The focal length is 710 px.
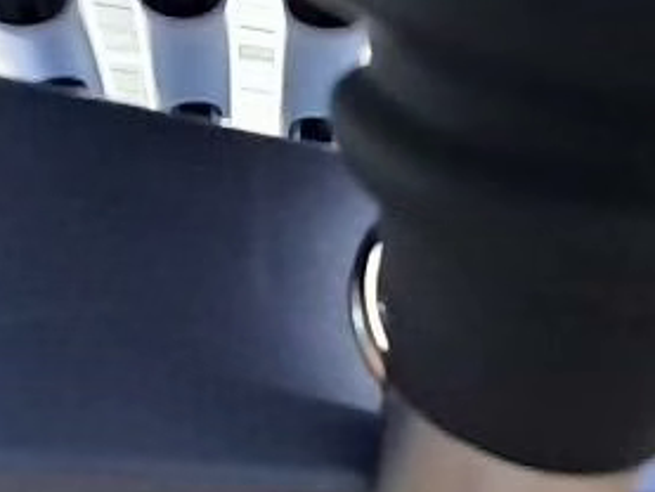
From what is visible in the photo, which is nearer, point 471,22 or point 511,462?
point 471,22

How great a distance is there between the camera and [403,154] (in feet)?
0.206

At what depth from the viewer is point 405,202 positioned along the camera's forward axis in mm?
64

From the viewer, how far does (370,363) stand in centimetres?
10.2

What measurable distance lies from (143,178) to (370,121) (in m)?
0.053

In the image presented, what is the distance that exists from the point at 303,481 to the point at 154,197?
4.7 centimetres

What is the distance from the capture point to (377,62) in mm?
66

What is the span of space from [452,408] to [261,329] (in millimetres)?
37

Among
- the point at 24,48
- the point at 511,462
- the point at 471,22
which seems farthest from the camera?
the point at 24,48

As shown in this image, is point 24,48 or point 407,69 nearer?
point 407,69

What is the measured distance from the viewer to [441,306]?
2.74 inches

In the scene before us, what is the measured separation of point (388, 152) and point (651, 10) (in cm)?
2.2

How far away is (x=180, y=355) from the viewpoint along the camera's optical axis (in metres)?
0.098

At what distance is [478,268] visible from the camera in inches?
2.54

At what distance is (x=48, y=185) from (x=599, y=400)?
0.257 feet

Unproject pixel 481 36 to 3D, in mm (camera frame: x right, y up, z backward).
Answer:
(11, 16, -56)

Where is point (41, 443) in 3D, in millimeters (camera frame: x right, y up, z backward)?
(-35, -24, -85)

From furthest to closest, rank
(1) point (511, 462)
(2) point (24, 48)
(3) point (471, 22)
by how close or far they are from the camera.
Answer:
(2) point (24, 48) → (1) point (511, 462) → (3) point (471, 22)

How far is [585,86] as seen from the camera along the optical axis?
55mm

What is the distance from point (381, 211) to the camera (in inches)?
2.76

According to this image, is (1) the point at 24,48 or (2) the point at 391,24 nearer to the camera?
(2) the point at 391,24

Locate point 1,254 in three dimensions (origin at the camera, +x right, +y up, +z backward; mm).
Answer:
(-44, -1, -95)

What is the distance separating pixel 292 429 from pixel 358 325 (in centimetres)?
1.9
